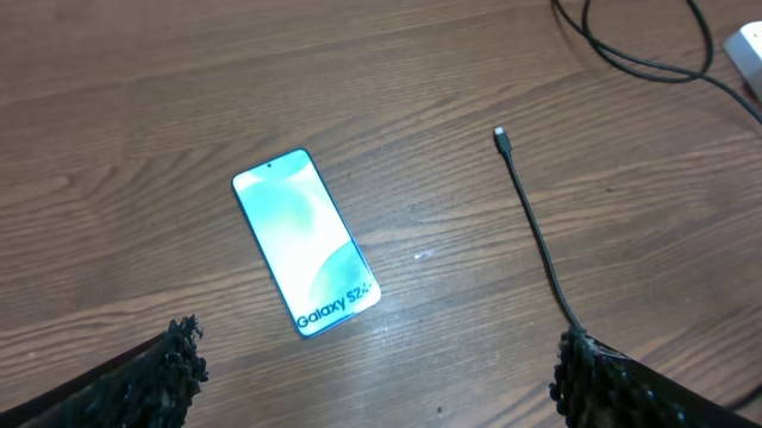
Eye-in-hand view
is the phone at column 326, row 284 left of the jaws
Yes
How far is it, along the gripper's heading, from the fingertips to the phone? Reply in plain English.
Around 19.4cm to go.
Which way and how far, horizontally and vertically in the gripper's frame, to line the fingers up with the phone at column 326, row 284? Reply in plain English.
It's 4.6cm left and 12.3cm down in the gripper's frame.
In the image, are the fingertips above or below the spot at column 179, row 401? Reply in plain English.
The fingertips appear above the spot at column 179, row 401 in the image.
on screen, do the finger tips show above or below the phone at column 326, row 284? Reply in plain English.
The finger tips appear below the phone at column 326, row 284 in the picture.
